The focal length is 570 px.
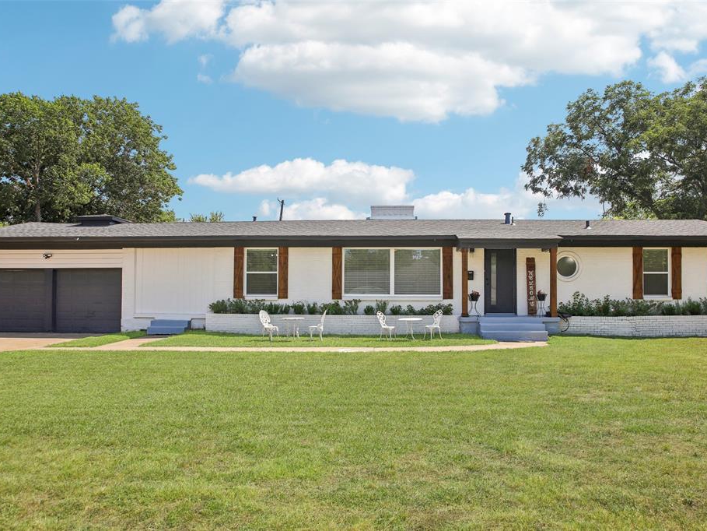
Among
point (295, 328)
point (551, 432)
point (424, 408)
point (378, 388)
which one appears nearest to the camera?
point (551, 432)

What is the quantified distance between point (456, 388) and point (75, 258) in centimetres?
1479

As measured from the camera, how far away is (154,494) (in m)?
4.52

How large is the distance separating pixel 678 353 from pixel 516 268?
604 cm

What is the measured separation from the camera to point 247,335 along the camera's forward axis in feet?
55.1

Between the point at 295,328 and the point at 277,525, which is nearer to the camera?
the point at 277,525

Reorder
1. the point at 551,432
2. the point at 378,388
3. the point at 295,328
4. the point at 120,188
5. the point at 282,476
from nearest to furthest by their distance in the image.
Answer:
the point at 282,476
the point at 551,432
the point at 378,388
the point at 295,328
the point at 120,188

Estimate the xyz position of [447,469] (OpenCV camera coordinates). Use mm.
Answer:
(827, 1794, 5029)

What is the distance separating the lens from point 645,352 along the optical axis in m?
12.3

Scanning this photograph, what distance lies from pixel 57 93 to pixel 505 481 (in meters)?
36.7

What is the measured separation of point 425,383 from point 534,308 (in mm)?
9627

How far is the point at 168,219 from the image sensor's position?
127ft

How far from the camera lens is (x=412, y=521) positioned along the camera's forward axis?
13.4 feet

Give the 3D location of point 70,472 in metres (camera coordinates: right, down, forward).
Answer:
(-2.44, 1.79, 4.99)

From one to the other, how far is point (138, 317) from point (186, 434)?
43.2 feet

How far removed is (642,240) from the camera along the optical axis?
56.8 feet

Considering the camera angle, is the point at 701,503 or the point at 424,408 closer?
the point at 701,503

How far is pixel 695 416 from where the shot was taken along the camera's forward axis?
6732 mm

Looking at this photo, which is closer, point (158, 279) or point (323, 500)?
point (323, 500)

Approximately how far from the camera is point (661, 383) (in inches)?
341

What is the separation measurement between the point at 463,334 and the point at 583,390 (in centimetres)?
813

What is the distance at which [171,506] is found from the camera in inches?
170

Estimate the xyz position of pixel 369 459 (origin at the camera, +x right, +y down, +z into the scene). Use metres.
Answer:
(0.14, 1.79, 5.30)
